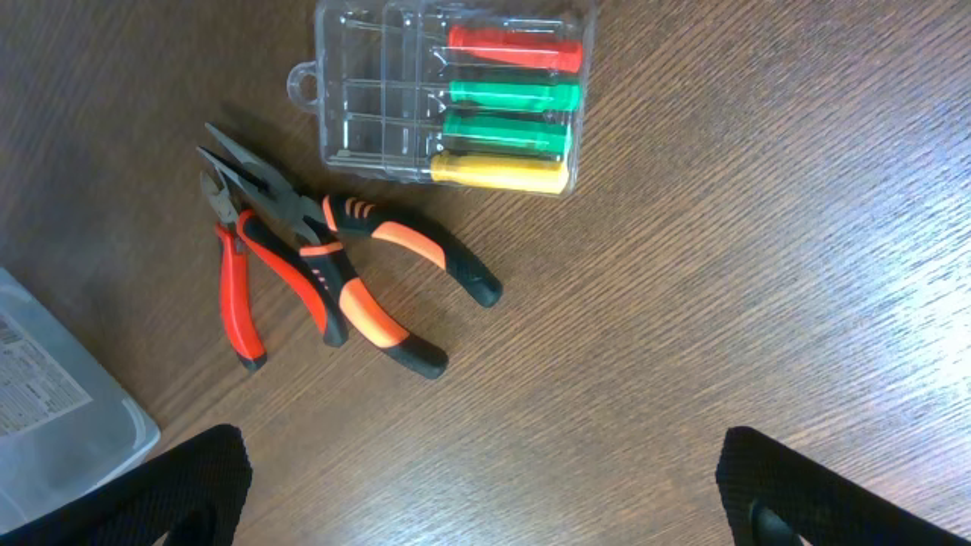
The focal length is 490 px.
Input: How far to go forward till I'm level with the pliers @ 328,217?
Output: About 145mm.
Input: Compute the lateral displacement of the pliers @ 328,217 from the center of the fingertips.
Output: Left 72mm.
